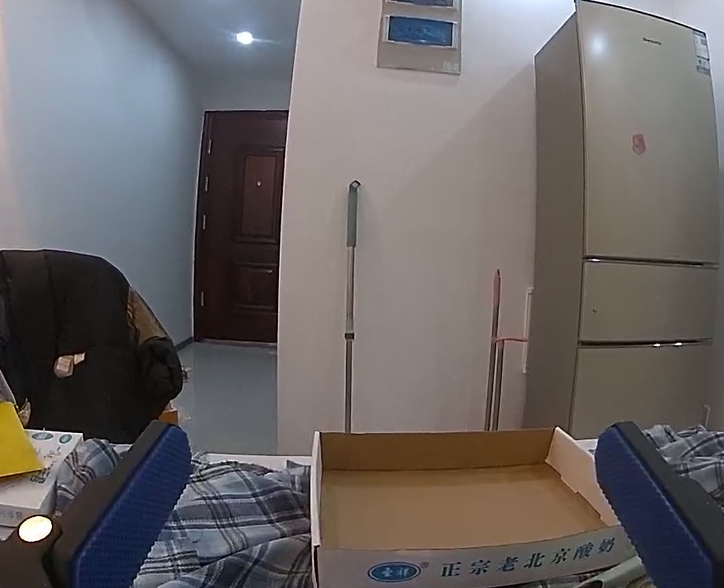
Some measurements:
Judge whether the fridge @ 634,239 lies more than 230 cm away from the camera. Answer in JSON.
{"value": false}
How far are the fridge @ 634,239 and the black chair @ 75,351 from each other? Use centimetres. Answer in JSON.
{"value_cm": 169.3}
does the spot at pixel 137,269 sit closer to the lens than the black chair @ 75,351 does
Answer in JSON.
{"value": false}
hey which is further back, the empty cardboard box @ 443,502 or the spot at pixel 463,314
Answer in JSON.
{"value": "spot at pixel 463,314"}
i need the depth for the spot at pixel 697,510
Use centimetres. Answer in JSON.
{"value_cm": 6.5}
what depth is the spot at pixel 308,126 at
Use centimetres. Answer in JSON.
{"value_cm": 175.6}
